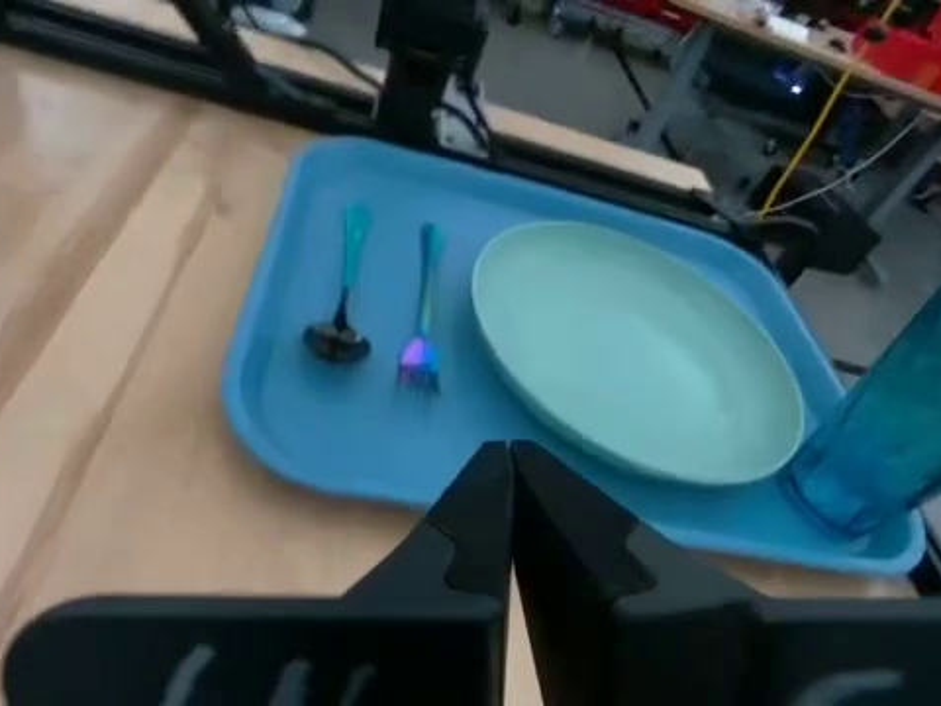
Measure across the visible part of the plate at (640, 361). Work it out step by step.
Physical span: about 23.4 cm
Edges: (484, 252), (785, 462)
Apparent span = sqrt((785 - 484)^2 + (462 - 252)^2) = 367 px
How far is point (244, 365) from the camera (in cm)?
32.5
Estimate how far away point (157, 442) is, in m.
0.303
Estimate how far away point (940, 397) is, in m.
0.331
